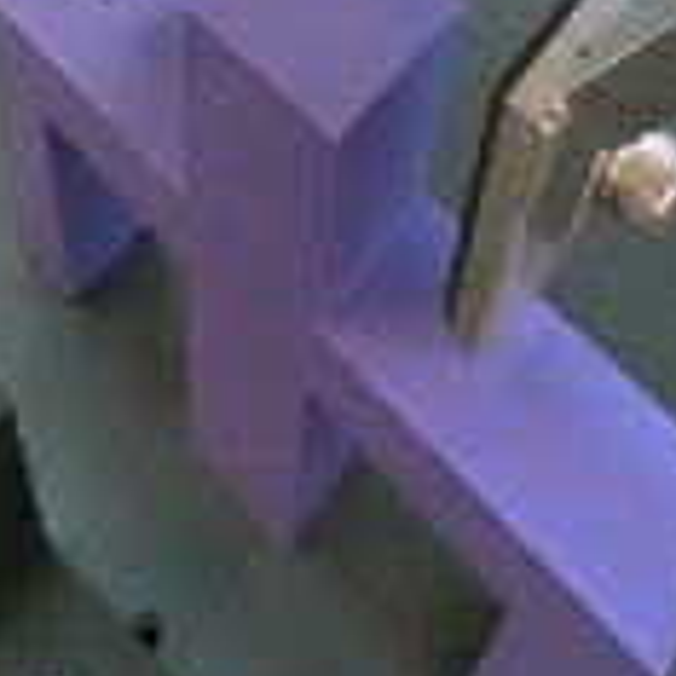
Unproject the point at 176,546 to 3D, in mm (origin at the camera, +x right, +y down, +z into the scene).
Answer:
(-36, 35, 200)

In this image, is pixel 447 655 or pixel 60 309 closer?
pixel 447 655

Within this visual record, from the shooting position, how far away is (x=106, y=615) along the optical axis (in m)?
0.18

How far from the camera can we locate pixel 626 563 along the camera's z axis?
0.14 m

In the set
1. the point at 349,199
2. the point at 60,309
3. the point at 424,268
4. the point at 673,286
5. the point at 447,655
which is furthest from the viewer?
the point at 673,286

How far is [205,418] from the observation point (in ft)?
0.65

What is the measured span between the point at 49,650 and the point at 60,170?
0.08 meters

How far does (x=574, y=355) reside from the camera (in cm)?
15.2

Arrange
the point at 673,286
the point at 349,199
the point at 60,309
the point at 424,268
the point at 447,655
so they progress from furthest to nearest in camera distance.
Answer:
1. the point at 673,286
2. the point at 60,309
3. the point at 447,655
4. the point at 424,268
5. the point at 349,199

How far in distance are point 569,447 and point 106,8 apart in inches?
4.20

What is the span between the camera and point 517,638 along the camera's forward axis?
15.1 centimetres

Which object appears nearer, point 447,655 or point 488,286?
point 488,286

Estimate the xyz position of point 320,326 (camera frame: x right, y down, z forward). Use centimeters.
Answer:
(-0.3, -0.2, 14.8)

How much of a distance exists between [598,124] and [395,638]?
0.11 meters

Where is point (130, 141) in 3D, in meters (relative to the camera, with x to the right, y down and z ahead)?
(-0.038, -0.027, 0.161)

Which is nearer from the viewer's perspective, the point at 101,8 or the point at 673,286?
the point at 101,8

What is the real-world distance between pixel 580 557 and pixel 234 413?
0.08 meters

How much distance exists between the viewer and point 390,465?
152mm

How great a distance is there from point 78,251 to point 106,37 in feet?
0.18

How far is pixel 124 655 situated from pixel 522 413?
0.09 meters

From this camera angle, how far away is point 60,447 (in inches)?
8.12

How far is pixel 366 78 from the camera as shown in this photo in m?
0.13

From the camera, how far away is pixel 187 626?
193 millimetres
